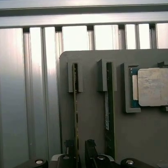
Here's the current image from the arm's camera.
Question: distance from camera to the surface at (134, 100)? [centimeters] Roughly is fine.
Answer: 19 centimeters.

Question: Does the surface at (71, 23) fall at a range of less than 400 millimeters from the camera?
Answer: Yes.

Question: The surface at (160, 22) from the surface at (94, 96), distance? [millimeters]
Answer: 130 millimeters.

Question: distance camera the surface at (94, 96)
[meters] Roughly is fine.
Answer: 0.20 meters.

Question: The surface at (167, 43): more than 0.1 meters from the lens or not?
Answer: Yes.

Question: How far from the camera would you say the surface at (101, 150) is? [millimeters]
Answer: 193 millimeters.

